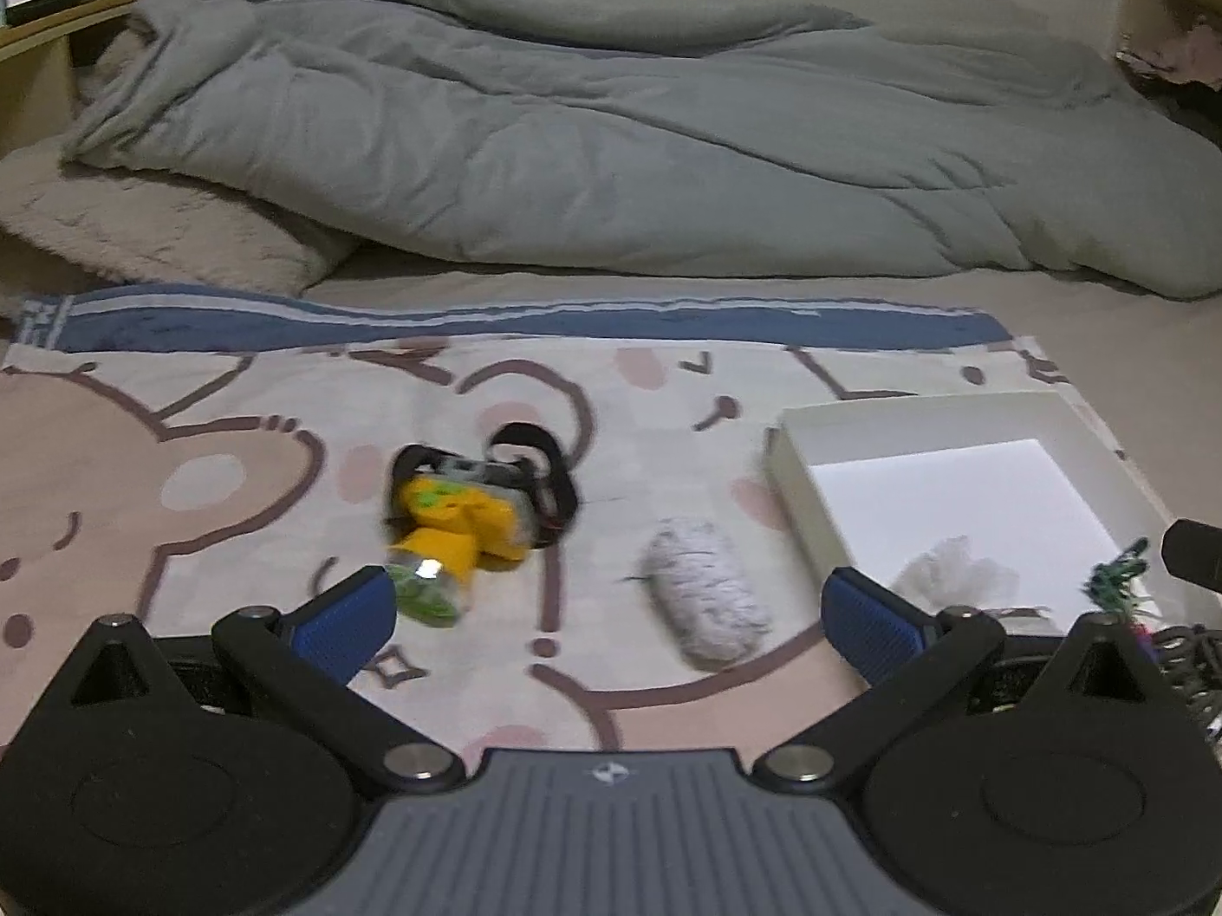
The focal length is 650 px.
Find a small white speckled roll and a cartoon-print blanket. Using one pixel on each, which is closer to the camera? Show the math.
Small white speckled roll: at (694, 574), depth ≈ 31.9 cm
Cartoon-print blanket: at (169, 487), depth ≈ 36.8 cm
Compare the depths: 31.9 < 36.8
Closer: small white speckled roll
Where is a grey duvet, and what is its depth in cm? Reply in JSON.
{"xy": [434, 112], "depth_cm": 58.9}
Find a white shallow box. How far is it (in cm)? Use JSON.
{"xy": [872, 479], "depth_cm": 43.1}
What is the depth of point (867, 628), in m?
0.114
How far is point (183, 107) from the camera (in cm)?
43.7
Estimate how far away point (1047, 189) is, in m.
0.691
